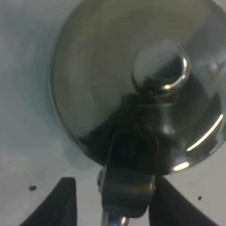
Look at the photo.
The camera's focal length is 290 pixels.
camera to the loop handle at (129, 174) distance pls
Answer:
About 10.1 cm
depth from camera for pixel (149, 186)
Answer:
About 10.0 cm
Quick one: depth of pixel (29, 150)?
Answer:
About 20.3 cm
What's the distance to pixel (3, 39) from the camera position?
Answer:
About 19.5 cm
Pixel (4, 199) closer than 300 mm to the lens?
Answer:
Yes
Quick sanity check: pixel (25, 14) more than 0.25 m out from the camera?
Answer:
No
